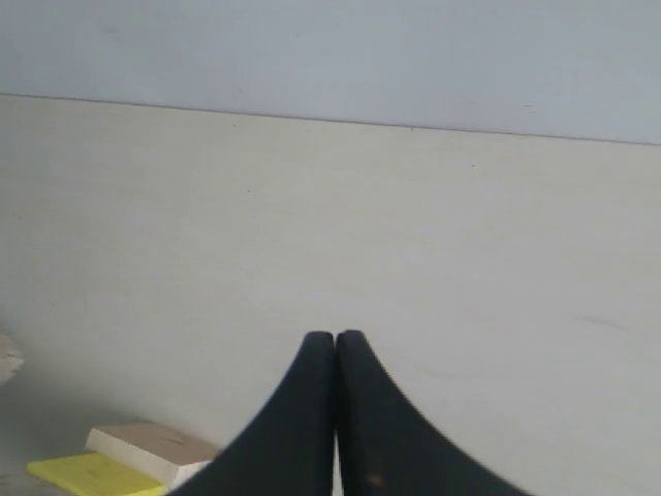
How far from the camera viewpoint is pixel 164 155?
53.3 cm

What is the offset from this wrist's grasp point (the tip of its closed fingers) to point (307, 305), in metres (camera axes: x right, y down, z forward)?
(-0.020, 0.032, 0.312)

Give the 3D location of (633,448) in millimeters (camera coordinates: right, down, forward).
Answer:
(197, 143, 332)

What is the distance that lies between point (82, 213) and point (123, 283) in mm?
103

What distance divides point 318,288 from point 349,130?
0.493 feet

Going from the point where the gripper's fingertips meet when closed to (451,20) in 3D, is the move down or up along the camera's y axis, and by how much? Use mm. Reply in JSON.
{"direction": "up", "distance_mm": 162}

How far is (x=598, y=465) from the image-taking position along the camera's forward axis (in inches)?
13.20

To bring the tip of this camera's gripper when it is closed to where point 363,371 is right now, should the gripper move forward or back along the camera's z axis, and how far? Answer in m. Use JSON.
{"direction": "back", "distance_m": 0.025}

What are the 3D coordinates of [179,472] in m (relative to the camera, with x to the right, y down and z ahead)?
(-0.100, 0.164, 0.345)

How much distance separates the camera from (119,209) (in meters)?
0.53

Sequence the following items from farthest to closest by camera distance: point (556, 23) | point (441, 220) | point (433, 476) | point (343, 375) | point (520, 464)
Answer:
1. point (441, 220)
2. point (520, 464)
3. point (556, 23)
4. point (343, 375)
5. point (433, 476)

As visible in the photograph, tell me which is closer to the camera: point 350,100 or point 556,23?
point 556,23

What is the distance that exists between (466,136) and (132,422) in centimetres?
38.0

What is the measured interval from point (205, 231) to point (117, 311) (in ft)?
0.37

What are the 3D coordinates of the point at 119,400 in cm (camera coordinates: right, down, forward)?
(-18.8, 15.4, 46.0)

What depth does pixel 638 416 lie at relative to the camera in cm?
33.7

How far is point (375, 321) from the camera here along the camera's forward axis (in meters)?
0.41

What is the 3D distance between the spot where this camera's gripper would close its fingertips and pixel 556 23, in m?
0.27

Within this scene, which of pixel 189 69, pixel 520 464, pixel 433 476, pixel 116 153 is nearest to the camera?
pixel 433 476

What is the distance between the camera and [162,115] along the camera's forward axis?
55.2 cm

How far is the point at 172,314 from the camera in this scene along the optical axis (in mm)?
470

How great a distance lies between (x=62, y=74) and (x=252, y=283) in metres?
0.31

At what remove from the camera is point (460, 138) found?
0.44 m

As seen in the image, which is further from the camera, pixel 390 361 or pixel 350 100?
pixel 350 100

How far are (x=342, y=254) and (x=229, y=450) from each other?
1.200ft

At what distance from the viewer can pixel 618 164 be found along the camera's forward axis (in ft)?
1.28

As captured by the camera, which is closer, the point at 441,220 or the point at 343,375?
the point at 343,375
